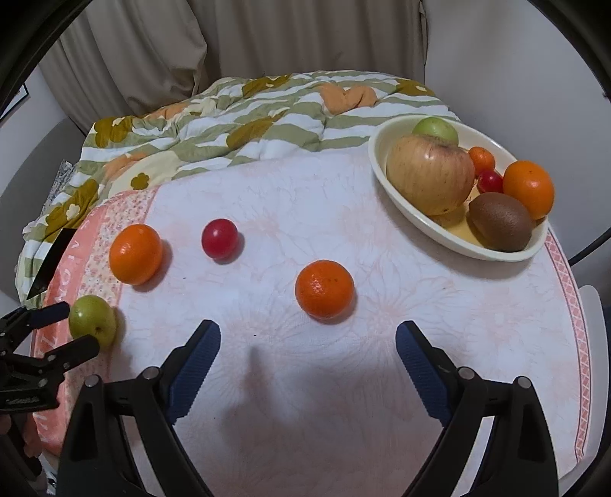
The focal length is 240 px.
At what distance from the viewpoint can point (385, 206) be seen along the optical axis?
197 mm

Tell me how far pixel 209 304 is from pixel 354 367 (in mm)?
117

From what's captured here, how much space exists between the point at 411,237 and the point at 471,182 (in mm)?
68

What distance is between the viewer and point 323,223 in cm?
19.5

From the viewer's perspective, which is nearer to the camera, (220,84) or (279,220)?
(279,220)

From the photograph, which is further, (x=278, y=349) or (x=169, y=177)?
(x=169, y=177)

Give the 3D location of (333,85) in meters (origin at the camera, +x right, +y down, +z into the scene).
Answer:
(0.099, -0.633, 0.667)

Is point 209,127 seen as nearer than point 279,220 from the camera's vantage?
No

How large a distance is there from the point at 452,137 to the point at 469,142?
70mm

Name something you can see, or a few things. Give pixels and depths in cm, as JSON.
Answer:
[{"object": "rumpled green-and-white flowered quilt", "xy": [249, 125], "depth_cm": 60.1}, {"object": "cream oval bowl", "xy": [450, 237], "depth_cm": 13.6}]

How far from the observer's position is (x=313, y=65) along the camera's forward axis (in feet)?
3.12

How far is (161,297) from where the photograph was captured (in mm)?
179

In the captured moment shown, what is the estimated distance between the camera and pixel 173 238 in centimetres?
21.0

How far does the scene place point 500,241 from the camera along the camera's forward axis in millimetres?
137

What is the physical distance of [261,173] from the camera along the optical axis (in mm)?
238

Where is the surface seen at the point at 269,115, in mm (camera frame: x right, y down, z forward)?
(-118, -475, 653)

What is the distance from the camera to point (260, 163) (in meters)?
0.25

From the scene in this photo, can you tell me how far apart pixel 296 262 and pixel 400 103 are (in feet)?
2.53
